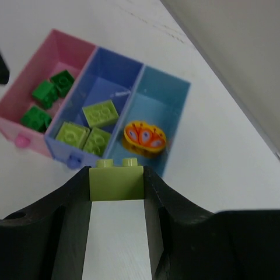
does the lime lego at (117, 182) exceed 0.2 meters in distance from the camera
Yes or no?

No.

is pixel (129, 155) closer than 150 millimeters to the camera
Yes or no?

No.

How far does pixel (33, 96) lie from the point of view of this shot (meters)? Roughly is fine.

0.33

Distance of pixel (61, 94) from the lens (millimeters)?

353

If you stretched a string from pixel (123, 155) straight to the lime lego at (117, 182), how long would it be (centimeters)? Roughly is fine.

21

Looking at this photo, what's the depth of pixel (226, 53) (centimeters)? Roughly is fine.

48

